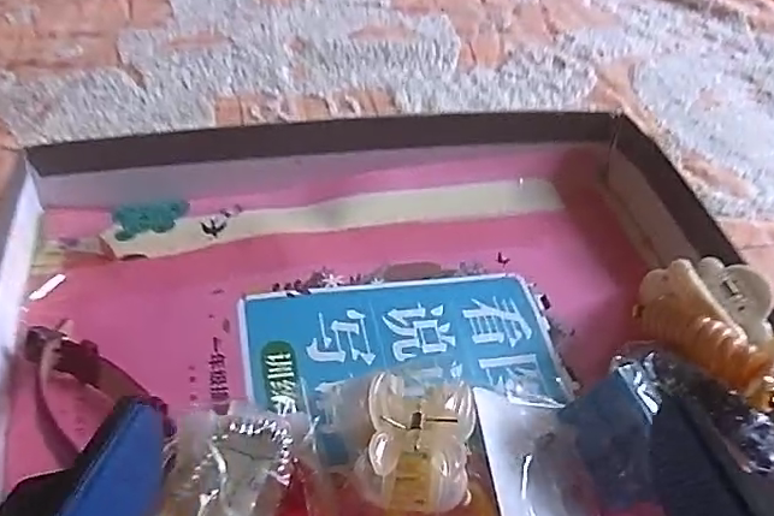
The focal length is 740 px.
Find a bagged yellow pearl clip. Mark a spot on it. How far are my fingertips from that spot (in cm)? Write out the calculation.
Where the fingertips would meet: at (398, 411), depth ~ 13.1 cm
Bagged yellow pearl clip: at (415, 458), depth ~ 20.8 cm
Ahead = object depth - fingertip depth = 20.8 - 13.1 = 7.7 cm
Right of the fingertips ~ 0.5 cm
Down from the fingertips ~ 3.5 cm
Straight-line distance = sqrt(ahead**2 + right**2 + down**2) = sqrt(7.7**2 + 0.5**2 + 3.5**2) = 8.5 cm
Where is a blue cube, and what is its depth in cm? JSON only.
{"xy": [614, 434], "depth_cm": 22.8}
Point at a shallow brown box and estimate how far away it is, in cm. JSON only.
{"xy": [331, 142], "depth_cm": 34.8}
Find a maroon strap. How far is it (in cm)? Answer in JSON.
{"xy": [78, 374], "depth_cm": 25.4}
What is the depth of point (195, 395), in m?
0.261
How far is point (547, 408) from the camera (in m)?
0.255
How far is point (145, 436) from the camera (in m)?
0.106
